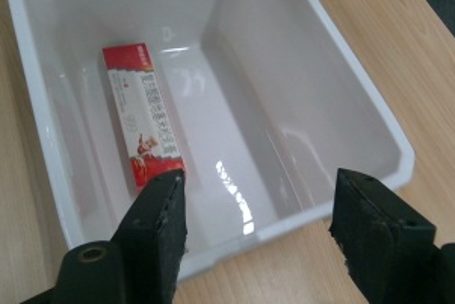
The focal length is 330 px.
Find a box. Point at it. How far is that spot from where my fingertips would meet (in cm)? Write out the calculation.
Where the fingertips would meet: at (257, 200), depth ≈ 11.2 cm
Box: at (142, 108), depth ≈ 27.9 cm
Ahead = object depth - fingertip depth = 27.9 - 11.2 = 16.7 cm
Right of the fingertips ≈ -8.4 cm
Down from the fingertips ≈ -6.6 cm
Total distance = sqrt(ahead^2 + right^2 + down^2) = sqrt(16.7^2 + (-8.4)^2 + (-6.6)^2) = 19.8 cm
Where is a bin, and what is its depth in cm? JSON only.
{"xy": [396, 156], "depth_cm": 18.0}
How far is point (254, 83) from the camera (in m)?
0.33
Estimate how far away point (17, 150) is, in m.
0.28
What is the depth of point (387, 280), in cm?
7.4
